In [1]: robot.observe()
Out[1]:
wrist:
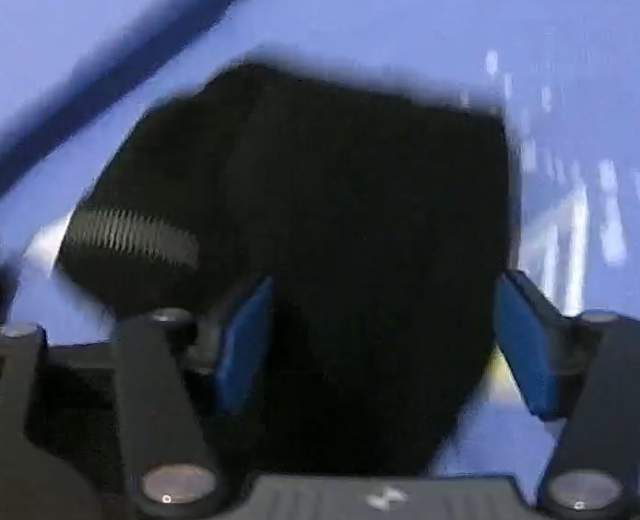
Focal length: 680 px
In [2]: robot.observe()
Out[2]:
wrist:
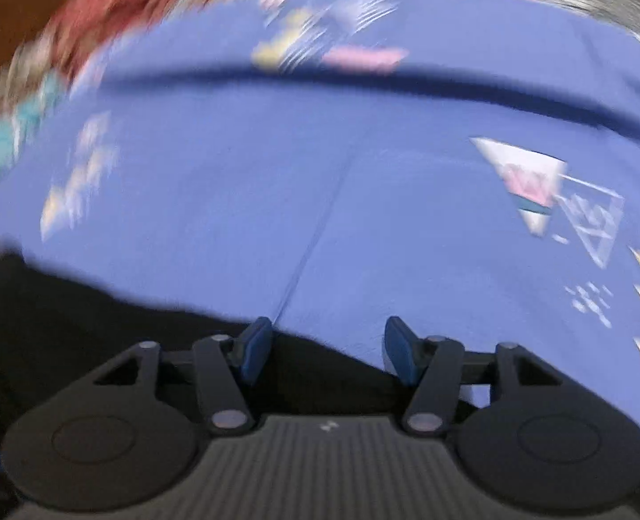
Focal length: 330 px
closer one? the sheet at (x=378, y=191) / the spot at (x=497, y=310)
the spot at (x=497, y=310)
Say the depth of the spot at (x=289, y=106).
33.0cm
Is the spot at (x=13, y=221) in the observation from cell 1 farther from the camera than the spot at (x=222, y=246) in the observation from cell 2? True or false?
true
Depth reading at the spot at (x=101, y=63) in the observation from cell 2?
53.4cm
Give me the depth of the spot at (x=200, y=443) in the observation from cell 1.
6.9cm
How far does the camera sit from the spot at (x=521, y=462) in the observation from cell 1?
15.8cm
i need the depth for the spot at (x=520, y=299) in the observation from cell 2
16.8cm
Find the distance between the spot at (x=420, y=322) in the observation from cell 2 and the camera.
17.5cm
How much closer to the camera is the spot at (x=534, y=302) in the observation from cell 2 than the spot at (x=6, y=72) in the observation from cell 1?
22.6cm
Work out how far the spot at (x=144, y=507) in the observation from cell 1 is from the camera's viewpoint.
6.0cm
